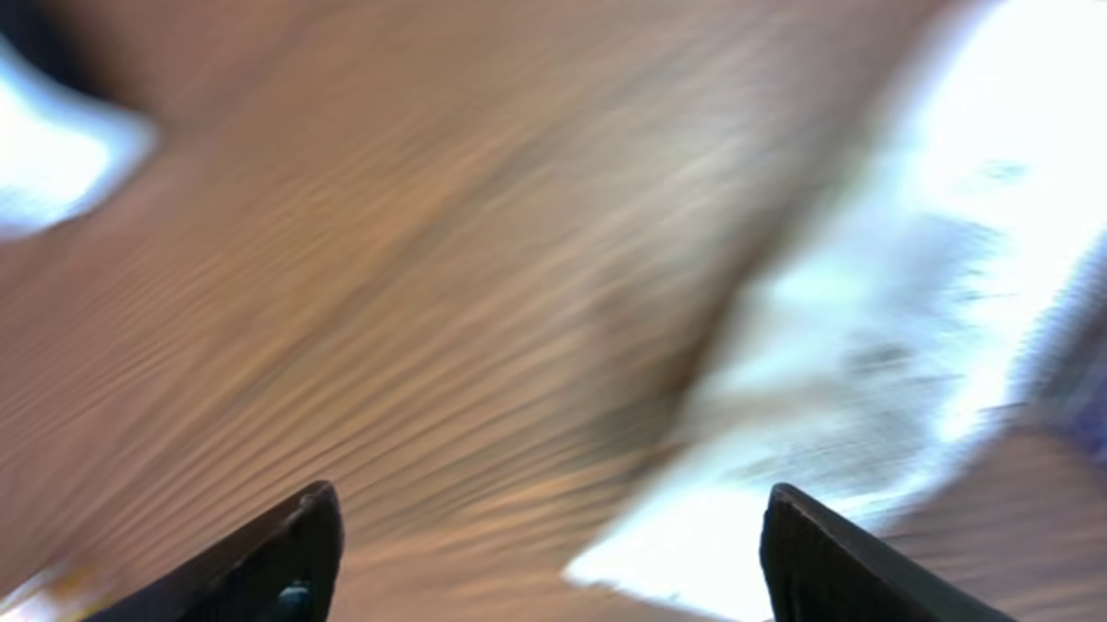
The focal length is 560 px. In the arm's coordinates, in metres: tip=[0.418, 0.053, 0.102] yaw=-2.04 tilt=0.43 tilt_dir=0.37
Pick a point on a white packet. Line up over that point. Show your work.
White packet: pixel (865, 346)
Going straight down, the gripper lands at: (650, 363)
Offset right in the image ≈ 0.067 m
Offset up in the image ≈ 0.012 m
Image right, in the arm's axes = (cos(yaw), sin(yaw)) = (cos(-2.04), sin(-2.04)) = (-0.452, -0.892)
Image up, in the arm's axes = (-sin(yaw), cos(yaw)) = (0.892, -0.452)
Move = offset right × image right + offset up × image up = 0.067 × (-0.452, -0.892) + 0.012 × (0.892, -0.452) = (-0.020, -0.065) m
New position = tip + move = (0.418, 0.053) + (-0.020, -0.065) = (0.398, -0.012) m
Length of the move = √((-0.020)² + (-0.065)²) = 0.068 m
Lined up before moving (within 0.02 m)? 0.068 ≥ 0.02, so no
